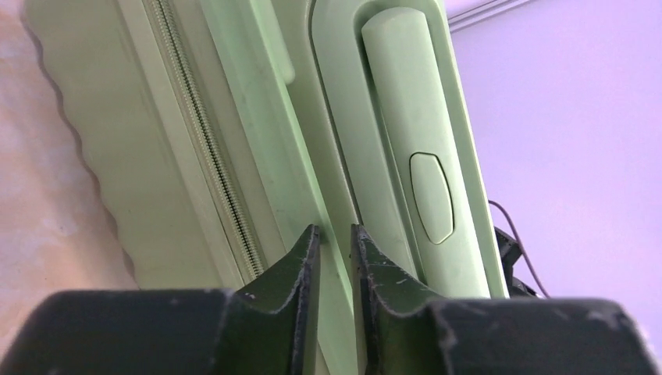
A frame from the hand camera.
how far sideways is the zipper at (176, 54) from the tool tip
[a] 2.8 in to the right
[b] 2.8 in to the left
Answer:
b
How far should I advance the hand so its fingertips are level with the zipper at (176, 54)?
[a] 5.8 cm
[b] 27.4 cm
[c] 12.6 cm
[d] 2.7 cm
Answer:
a
